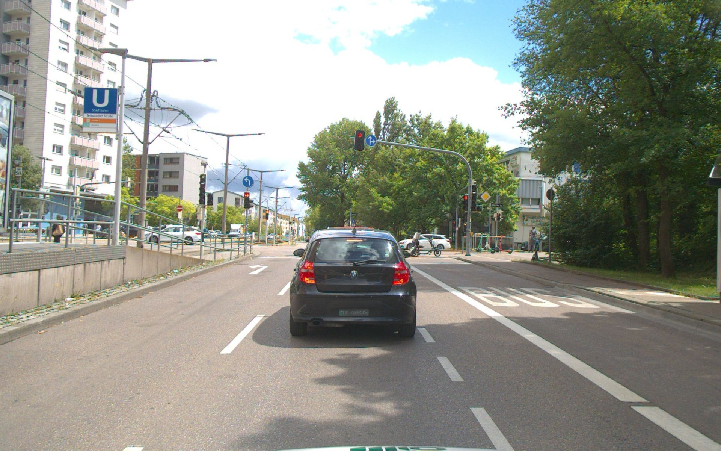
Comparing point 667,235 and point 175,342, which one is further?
point 667,235

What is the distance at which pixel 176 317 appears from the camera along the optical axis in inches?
381

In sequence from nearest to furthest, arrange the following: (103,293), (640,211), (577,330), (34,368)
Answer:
1. (34,368)
2. (577,330)
3. (103,293)
4. (640,211)

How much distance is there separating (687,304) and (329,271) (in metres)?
7.54

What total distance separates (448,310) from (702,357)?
177 inches

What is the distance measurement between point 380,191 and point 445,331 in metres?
65.4

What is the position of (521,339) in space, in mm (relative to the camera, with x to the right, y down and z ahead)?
(2109, 1517, 8228)

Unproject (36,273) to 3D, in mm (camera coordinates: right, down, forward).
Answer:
(-5019, 744, 9234)

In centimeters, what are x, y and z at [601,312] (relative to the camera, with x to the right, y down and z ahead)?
(429, 159, 1110)

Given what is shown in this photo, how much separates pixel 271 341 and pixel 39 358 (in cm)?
262

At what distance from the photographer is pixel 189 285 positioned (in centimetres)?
1480

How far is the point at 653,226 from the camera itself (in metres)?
22.6

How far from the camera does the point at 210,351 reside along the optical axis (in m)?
7.14

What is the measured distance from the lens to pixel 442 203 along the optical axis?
6919 cm

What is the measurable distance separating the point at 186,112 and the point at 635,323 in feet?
90.0

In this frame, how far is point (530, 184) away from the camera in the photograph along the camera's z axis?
65.4 m

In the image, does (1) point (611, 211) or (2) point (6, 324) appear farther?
(1) point (611, 211)

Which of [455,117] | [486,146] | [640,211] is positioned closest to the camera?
[640,211]

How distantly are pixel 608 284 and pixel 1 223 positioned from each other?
526 inches

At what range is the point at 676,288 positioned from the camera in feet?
46.4

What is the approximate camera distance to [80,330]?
27.5 ft

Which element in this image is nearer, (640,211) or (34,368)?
(34,368)

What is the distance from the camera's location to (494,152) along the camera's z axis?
6107 centimetres
